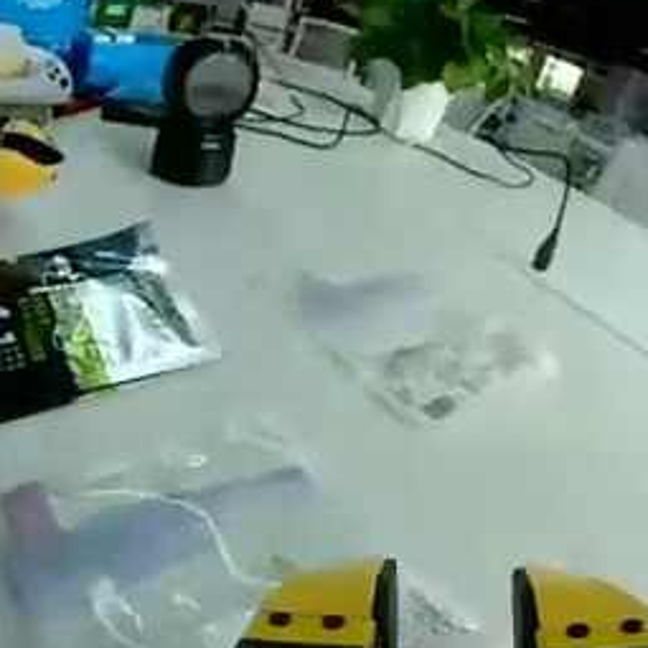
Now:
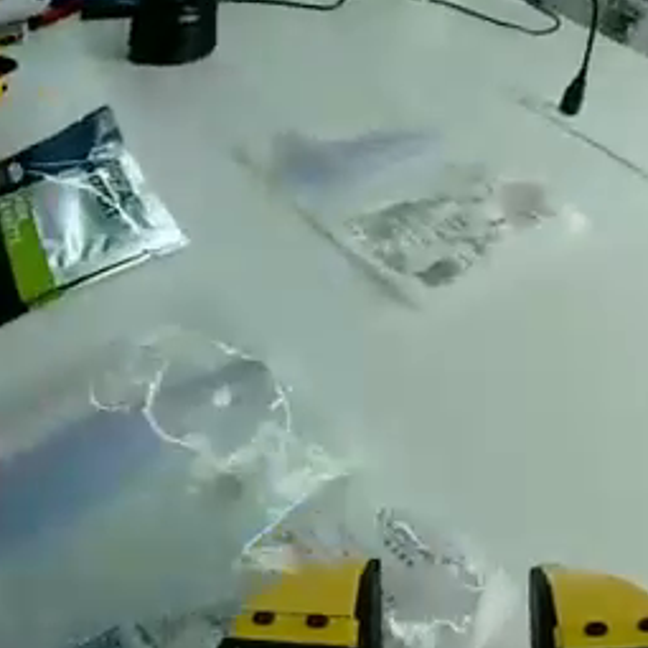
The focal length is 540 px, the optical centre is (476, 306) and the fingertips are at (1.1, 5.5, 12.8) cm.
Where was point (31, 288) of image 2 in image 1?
[87, 379]
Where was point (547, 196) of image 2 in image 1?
[525, 346]
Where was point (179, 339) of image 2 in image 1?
[222, 443]
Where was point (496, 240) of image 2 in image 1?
[485, 382]
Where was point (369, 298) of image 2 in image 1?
[383, 425]
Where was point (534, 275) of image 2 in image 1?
[518, 411]
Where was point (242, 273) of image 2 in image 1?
[276, 392]
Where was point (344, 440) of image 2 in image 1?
[367, 543]
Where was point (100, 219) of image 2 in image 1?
[147, 329]
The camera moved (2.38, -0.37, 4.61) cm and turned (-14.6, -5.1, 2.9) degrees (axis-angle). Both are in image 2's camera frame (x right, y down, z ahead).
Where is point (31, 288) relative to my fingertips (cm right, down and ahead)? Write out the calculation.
In image 1: (87, 379)
Lens distortion: too large to triangulate
Estimated depth ≈ 16.3 cm
Right of the camera ≈ -18.0 cm
Down from the camera ≈ -0.7 cm
From the fingertips = (right, down, depth) - fingertips = (-18.0, -0.7, 16.3) - (1.1, 5.5, 12.8) = (-19.1, -6.2, 3.5) cm
Is that point where the fingertips would close? no
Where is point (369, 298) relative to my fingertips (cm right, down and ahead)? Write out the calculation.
In image 1: (383, 425)
Lens distortion: small
Without the rotation = (383, 425) rotated by (14.6, 5.1, -2.9) degrees = (436, 288)
Shift in x = 436 - 369 = 67 px
Pixels from centre = 436 - 476 = -40 px
Depth = (focal length × move right - pixels from centre × move ahead) / shift = (540 × 2.38 - (-40) × 4.61) / 67 = (1285.2 - (-184.4)) / 67 = 1469.6 / 67 = 21.9 cm
Right of the camera = (x - centre x) × depth / focal length = (369 - 476) × 21.9 / 540 = -4.3 cm
Down from the camera = (y - centre y) × depth / focal length = (298 - 306) × 21.9 / 540 = -0.3 cm
From the fingertips = (right, down, depth) - fingertips = (-4.3, -0.3, 21.9) - (1.1, 5.5, 12.8) = (-5.4, -5.8, 9.1) cm
Is that point where the fingertips would close? no
